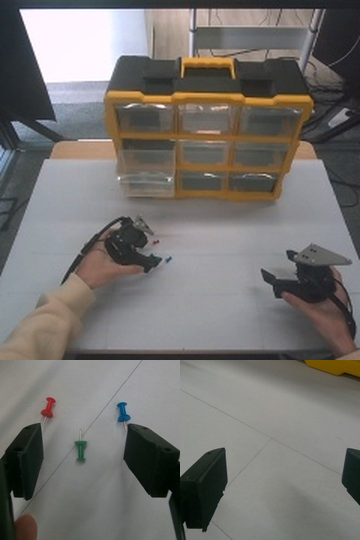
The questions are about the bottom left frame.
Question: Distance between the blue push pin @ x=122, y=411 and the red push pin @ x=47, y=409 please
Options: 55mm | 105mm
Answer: 55mm

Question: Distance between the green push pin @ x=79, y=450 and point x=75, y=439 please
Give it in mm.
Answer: 9mm.

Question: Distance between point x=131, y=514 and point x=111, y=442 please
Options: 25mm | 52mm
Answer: 52mm

